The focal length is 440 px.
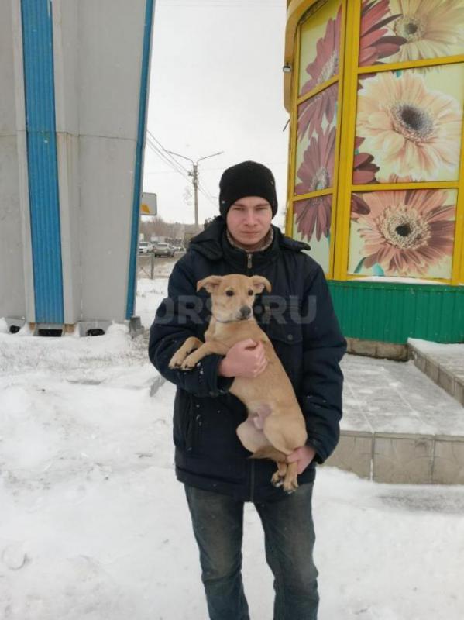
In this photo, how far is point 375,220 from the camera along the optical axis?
6176 millimetres

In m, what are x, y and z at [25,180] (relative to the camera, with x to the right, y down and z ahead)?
(-3.37, -2.11, 7.16)

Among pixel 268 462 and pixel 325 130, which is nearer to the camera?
pixel 268 462

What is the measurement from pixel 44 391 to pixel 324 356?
3839 millimetres

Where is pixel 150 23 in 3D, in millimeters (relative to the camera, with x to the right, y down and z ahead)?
(-1385, -4872, 7480)

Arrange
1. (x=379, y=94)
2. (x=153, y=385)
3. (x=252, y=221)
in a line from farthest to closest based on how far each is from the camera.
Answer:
(x=379, y=94), (x=153, y=385), (x=252, y=221)

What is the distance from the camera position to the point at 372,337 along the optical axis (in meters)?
6.27

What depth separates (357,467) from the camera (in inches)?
143

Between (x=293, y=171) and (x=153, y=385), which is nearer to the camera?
(x=153, y=385)

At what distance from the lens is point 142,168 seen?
7.93 metres

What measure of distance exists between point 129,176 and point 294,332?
656 cm

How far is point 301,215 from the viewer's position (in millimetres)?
7438

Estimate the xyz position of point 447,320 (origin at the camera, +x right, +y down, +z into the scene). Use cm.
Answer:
(284, 14, 580)

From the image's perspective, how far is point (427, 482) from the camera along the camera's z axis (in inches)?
140

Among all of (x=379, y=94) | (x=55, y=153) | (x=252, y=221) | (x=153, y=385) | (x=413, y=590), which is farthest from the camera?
(x=55, y=153)

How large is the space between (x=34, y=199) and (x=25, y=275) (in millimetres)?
1276

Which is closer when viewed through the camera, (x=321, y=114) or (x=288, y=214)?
(x=321, y=114)

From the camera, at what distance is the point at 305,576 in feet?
5.97

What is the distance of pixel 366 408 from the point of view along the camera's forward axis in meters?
4.19

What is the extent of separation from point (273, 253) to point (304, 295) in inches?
9.0

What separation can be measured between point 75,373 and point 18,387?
103 centimetres

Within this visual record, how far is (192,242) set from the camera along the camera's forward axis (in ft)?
6.37

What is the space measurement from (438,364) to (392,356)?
1229mm
